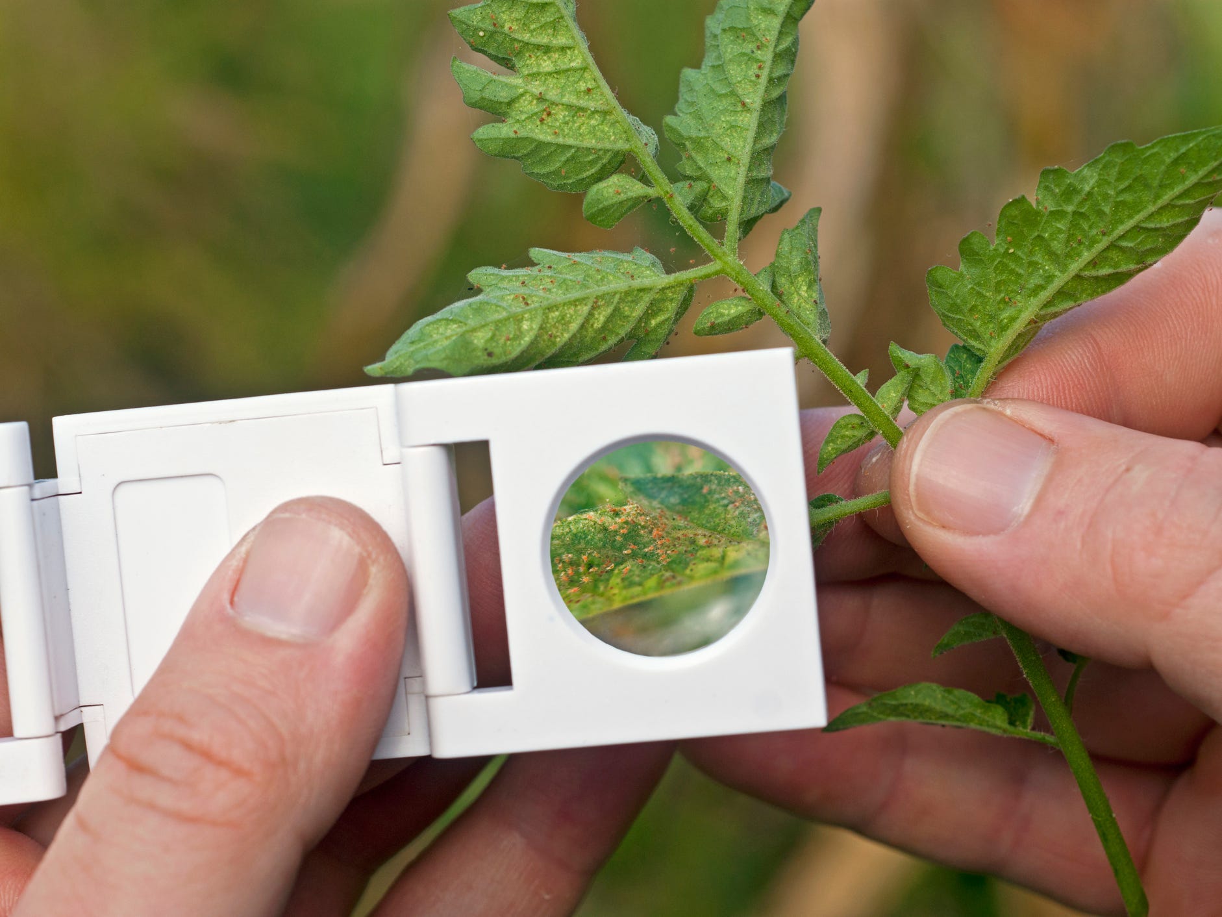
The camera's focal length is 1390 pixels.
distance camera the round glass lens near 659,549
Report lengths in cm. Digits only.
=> 16.3
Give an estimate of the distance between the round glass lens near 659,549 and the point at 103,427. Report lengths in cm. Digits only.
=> 6.5
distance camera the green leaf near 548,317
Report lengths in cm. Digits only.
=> 15.4
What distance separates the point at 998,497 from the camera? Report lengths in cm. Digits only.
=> 15.6
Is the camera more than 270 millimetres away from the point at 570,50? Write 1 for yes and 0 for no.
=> 0
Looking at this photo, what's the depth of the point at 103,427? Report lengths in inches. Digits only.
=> 6.2
